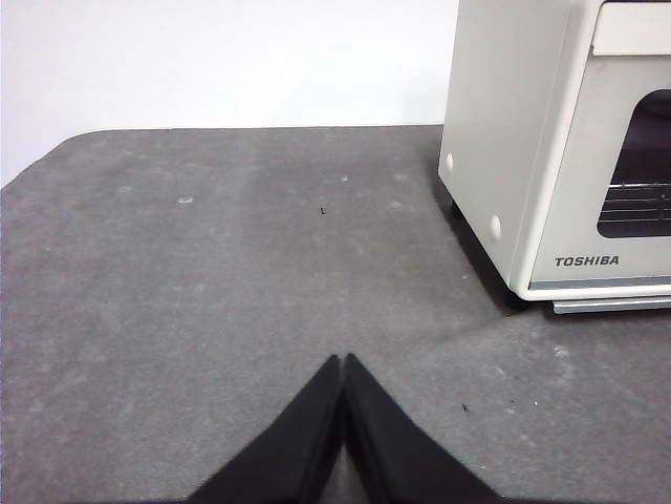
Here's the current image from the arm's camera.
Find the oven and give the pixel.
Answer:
503,158
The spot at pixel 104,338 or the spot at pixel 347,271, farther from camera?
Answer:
spot at pixel 347,271
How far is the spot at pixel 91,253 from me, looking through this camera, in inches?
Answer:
16.1
